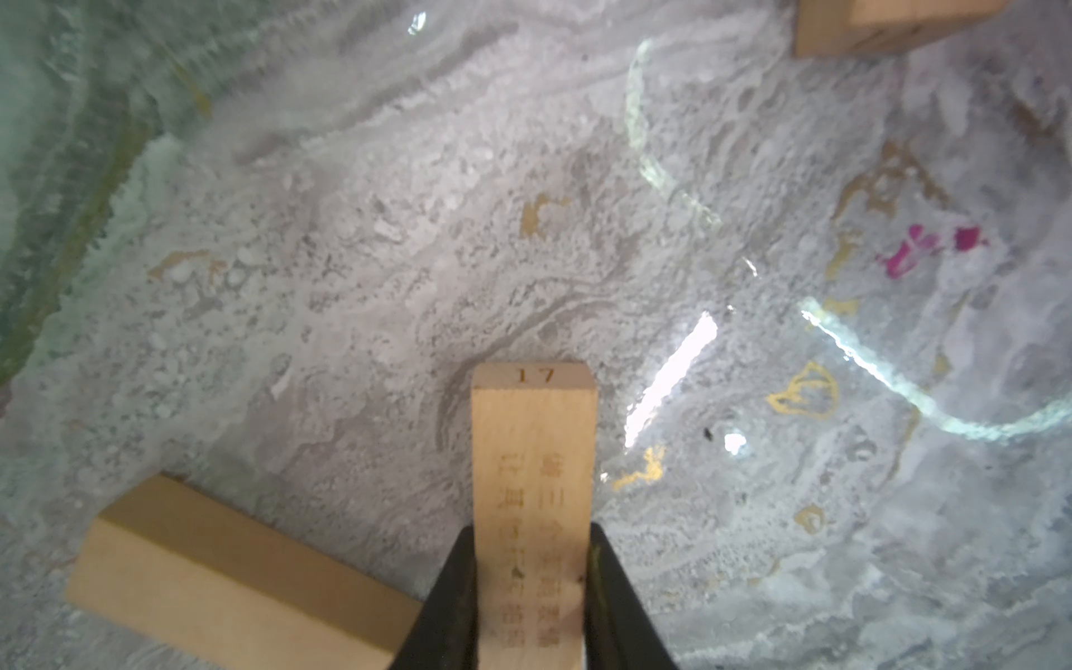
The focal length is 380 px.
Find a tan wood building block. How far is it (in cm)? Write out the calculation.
Location: (534, 401)
Edges: (474, 516), (590, 516)
Apparent size = 590 − 474 = 116 px
True size ≈ 2.4 cm
Distance from the camera = focal length × true size ÷ apparent size = 380 × 2.4 ÷ 116 = 7.9 cm
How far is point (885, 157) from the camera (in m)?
0.076
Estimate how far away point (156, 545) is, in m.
0.079
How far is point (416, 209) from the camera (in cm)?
7.7
